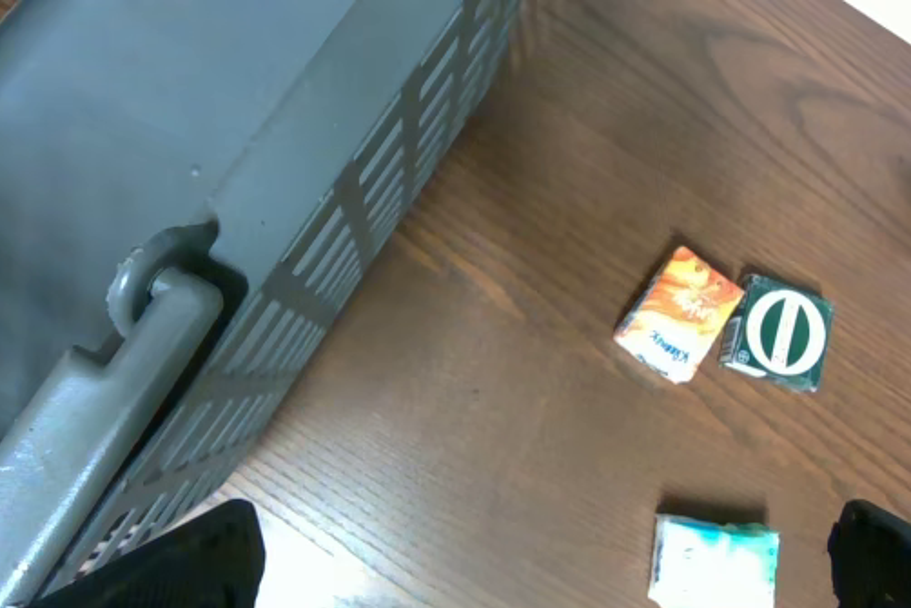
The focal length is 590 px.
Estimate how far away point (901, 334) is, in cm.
43.1
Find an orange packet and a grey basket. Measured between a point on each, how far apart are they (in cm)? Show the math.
Orange packet: at (672, 325), depth ≈ 36.9 cm
Grey basket: at (204, 142), depth ≈ 36.3 cm
Offset across the image ≈ 31.3 cm
Depth offset = 36.9 − 36.3 = 0.6 cm
Straight-line distance = √(offset across the image² + depth offset²) = √(31.3² + 0.6²) = 31.3 cm
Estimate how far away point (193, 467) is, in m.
0.234
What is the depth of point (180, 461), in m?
0.211
